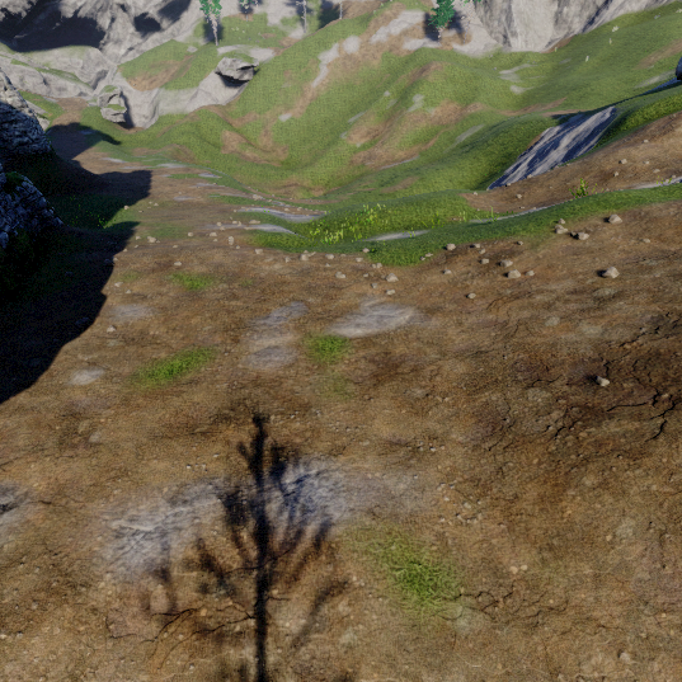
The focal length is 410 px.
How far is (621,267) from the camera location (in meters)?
9.31

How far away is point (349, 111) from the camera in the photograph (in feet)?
209

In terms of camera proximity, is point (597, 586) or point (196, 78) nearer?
point (597, 586)

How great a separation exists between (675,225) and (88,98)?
87.1 meters

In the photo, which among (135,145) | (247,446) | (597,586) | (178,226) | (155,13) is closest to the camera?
(597,586)

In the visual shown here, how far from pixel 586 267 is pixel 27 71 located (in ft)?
302

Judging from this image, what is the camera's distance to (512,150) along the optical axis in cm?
3979

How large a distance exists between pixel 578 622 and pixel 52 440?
299 inches

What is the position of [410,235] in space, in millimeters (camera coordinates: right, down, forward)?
(2505, -3836, 15172)

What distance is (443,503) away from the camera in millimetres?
5595

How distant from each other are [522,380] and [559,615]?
139 inches

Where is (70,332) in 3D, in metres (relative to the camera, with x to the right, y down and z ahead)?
(-6.32, -0.20, 9.12)

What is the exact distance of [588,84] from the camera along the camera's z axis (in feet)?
160

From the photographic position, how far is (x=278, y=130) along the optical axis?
63.1m

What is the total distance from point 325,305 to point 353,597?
6.98 m

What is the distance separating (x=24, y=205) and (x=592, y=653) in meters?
20.1

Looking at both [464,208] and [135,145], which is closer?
[464,208]

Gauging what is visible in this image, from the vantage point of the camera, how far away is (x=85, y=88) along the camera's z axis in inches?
2918

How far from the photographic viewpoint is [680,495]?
483 centimetres

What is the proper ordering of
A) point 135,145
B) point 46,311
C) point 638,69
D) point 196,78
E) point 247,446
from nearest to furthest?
point 247,446 < point 46,311 < point 638,69 < point 135,145 < point 196,78

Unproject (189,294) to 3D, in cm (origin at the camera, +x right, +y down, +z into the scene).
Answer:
(-417, -128, 1095)

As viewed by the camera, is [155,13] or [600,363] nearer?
[600,363]

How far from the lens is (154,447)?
20.6 feet
